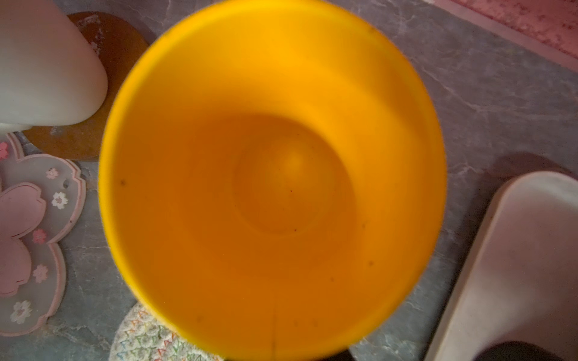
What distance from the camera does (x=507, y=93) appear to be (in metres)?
0.158

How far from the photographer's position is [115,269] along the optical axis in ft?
0.485

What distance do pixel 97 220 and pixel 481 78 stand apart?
0.313 metres

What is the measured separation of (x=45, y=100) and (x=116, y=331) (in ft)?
0.481

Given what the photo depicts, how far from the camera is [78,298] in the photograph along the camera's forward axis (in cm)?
14.6

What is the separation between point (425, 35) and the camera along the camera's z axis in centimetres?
16.5

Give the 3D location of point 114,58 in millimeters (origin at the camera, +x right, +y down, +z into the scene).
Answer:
(-129, -83, 153)

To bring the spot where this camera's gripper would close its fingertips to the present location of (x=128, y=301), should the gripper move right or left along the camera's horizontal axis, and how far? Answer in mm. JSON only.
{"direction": "left", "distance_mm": 112}

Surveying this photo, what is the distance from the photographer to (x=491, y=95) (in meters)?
0.158

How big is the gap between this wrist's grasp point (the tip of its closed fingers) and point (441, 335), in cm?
11.8

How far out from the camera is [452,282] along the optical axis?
0.143 metres

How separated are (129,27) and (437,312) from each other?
0.300 m

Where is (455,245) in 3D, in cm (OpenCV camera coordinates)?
(12.3, 4.7, 14.6)

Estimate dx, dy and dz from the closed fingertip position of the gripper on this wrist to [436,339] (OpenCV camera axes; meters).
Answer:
(0.101, 0.051, 0.039)

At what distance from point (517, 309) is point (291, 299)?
0.180m

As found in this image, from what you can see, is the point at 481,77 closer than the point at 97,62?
No

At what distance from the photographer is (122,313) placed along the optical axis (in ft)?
0.475

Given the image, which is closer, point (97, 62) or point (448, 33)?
point (97, 62)

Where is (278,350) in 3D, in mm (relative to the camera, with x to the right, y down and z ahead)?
(-2, 37, 46)

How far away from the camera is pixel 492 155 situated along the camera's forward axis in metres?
0.153

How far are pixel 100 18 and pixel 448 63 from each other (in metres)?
0.275

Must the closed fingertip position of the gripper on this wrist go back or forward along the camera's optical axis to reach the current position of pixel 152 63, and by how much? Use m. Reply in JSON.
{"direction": "back", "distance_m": 0.047}

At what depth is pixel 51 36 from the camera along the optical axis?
106 millimetres

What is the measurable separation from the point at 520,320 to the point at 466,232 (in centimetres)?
6.1
